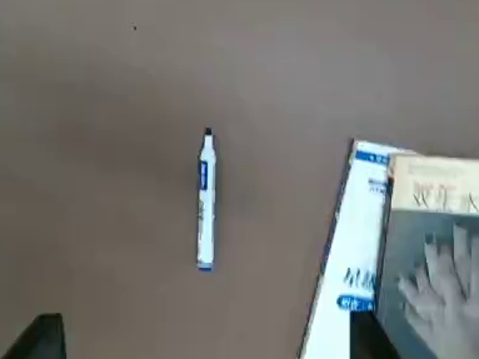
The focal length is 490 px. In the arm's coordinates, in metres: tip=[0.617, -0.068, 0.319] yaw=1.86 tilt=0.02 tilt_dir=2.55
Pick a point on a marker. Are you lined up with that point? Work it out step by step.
Marker: at (206, 164)
Spot straight below the gripper: (226, 167)
Offset right in the picture ≈ -0.018 m
Offset up in the picture ≈ 0.004 m
Picture right, in the arm's axes = (cos(yaw), sin(yaw)) = (cos(1.86), sin(1.86)) = (-0.285, 0.958)
Picture up, in the arm's axes = (-sin(yaw), cos(yaw)) = (-0.958, -0.285)
Move = offset right · picture right + offset up · picture up = -0.018 · (-0.285, 0.958) + 0.004 · (-0.958, -0.285) = (0.001, -0.018) m
Target = tip + move = (0.617, -0.068) + (0.001, -0.018) = (0.618, -0.086) m
Distance to move = √(0.001² + (-0.018)²) = 0.018 m
Lined up (within 0.02 m)? 0.018 < 0.02, so yes
